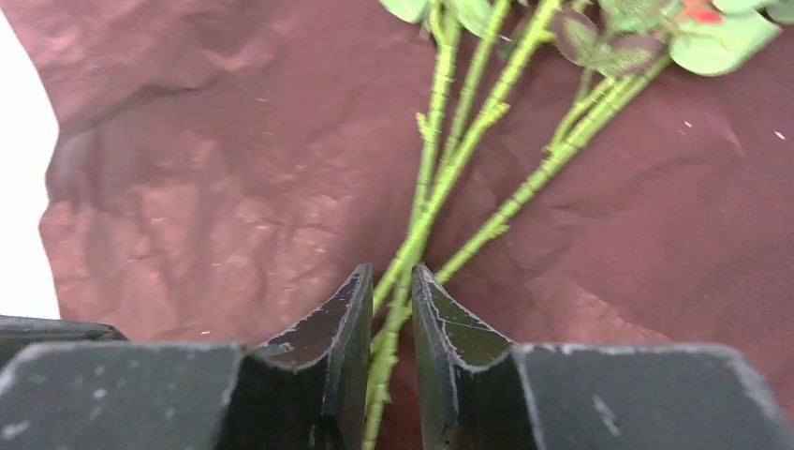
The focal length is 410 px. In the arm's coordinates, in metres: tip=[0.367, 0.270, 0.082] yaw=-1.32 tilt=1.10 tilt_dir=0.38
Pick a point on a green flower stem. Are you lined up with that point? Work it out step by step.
Green flower stem: pixel (494, 108)
Where the gripper would land if it went straight down: (421, 282)
Gap right in the image ≈ 0.041 m
Gap up in the image ≈ 0.084 m
Image right, in the arm's axes = (cos(yaw), sin(yaw)) = (cos(-1.32), sin(-1.32)) = (0.248, -0.969)
Image up, in the arm's axes = (-sin(yaw), cos(yaw)) = (0.969, 0.248)
Move = gap right * image right + gap up * image up = 0.041 * (0.248, -0.969) + 0.084 * (0.969, 0.248) = (0.092, -0.019) m
Target = tip + move = (0.367, 0.270) + (0.092, -0.019) = (0.459, 0.251) m
Length of the move = sqrt(0.092^2 + (-0.019)^2) = 0.094 m
Lined up (within 0.02 m)? 0.094 >= 0.02, so no
